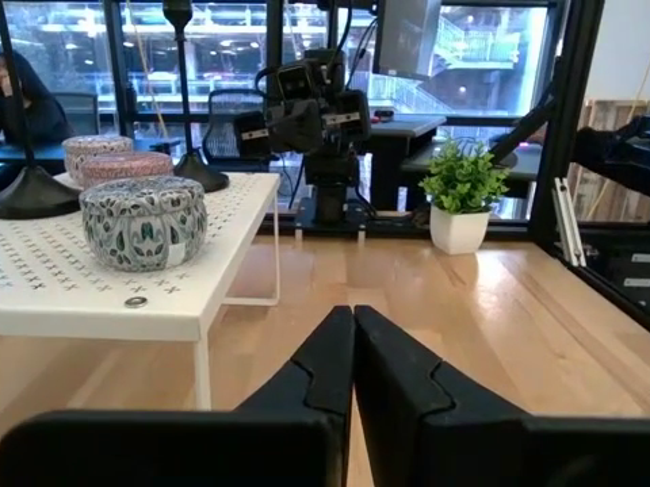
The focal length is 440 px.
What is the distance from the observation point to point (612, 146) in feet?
3.33

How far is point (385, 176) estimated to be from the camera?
1.16m

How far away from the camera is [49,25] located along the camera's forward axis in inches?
125.13

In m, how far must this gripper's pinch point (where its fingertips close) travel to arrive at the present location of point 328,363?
0.04

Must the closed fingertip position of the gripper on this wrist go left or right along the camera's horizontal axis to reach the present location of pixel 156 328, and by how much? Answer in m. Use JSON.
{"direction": "left", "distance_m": 0.078}

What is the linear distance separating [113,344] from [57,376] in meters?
0.06

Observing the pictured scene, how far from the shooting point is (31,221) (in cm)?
30.3

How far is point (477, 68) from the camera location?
3434 mm

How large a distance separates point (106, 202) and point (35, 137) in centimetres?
282.4

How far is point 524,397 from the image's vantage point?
15.16 inches

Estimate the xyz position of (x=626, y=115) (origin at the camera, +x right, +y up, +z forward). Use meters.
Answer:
(2.188, 0.930, 3.250)

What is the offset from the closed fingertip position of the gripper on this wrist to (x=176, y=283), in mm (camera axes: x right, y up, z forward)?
(-79, 1, 103)

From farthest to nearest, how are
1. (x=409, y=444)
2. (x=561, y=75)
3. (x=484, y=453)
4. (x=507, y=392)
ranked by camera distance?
(x=561, y=75) > (x=507, y=392) > (x=409, y=444) > (x=484, y=453)

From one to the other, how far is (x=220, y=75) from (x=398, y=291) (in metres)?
3.26

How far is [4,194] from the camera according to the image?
12.19 inches

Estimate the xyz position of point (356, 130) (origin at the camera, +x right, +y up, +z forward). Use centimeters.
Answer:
(4.3, 15.4, 60.3)

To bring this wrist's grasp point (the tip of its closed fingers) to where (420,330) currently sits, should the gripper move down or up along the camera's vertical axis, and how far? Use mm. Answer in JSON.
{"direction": "down", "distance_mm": 76}

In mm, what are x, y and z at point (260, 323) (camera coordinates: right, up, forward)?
(-73, -90, 488)

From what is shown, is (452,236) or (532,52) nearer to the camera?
(452,236)

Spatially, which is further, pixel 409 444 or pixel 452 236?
pixel 452 236

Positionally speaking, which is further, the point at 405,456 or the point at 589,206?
the point at 589,206

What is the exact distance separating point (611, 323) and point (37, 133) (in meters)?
2.90

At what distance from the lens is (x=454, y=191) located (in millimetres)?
672

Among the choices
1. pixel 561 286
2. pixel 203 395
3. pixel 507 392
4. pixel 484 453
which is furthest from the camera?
pixel 561 286

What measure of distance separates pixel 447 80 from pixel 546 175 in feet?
9.91

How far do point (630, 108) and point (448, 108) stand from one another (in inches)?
49.62

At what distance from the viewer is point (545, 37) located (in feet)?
11.01
